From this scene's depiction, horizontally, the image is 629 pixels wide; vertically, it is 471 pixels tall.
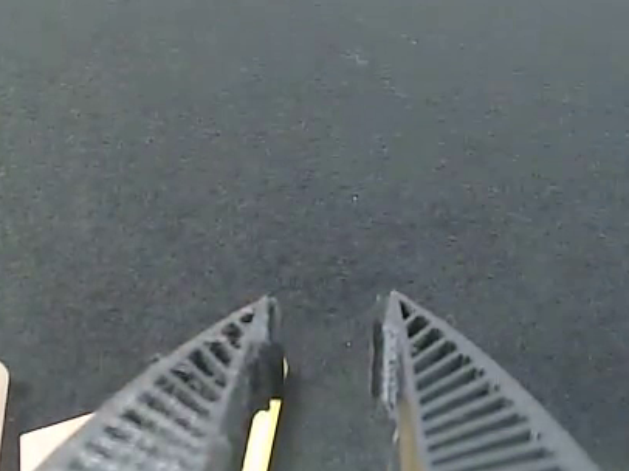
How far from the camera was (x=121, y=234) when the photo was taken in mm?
244

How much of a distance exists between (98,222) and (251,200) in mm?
54

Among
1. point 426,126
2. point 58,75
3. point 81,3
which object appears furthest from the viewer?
point 81,3

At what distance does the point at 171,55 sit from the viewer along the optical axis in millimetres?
299

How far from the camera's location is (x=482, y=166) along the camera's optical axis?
248mm

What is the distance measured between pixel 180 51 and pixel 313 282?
0.132 m

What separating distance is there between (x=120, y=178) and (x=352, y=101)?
93 millimetres

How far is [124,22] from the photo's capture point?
315 millimetres

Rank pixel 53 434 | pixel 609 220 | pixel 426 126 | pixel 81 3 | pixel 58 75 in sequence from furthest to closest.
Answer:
pixel 81 3
pixel 58 75
pixel 426 126
pixel 609 220
pixel 53 434

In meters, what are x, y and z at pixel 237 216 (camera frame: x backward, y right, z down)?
(-0.244, -0.027, -0.007)

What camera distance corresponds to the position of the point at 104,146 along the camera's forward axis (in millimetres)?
270

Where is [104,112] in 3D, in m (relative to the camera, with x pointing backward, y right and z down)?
(-0.281, -0.084, -0.049)

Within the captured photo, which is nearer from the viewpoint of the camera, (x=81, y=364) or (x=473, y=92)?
(x=81, y=364)

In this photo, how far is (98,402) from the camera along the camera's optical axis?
0.687 ft

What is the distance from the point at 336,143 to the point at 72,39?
0.136 meters

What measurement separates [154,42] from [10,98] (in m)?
0.063

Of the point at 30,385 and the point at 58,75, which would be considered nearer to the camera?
the point at 30,385

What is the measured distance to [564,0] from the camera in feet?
0.983

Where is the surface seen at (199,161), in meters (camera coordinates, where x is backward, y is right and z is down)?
(-0.261, -0.043, -0.027)

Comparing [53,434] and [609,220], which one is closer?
[53,434]

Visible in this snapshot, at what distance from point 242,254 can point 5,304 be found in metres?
0.077

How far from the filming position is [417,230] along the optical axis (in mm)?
234

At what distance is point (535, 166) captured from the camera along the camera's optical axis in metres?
0.247
